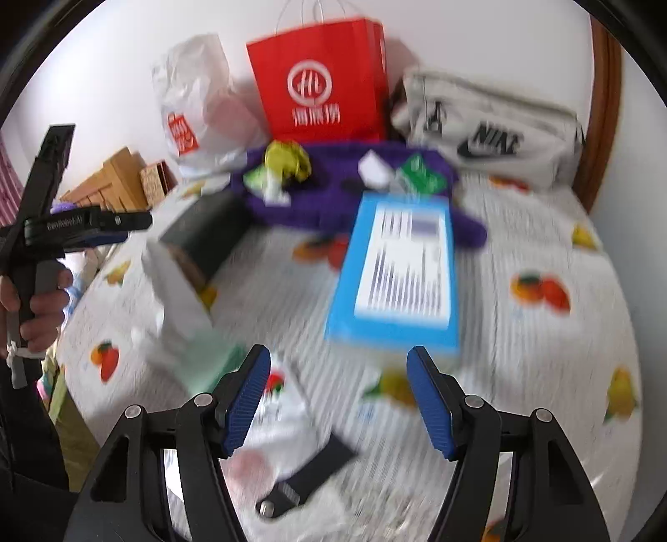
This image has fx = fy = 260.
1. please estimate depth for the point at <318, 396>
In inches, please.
7.4 inches, roughly.
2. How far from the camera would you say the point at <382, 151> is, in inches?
Its depth is about 15.5 inches.
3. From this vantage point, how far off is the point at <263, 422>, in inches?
I'd estimate 7.0 inches.
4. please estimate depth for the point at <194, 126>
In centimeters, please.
That's 37.1 centimeters.
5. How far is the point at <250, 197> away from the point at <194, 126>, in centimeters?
Roughly 21.2 centimeters.
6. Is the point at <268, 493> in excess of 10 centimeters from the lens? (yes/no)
yes
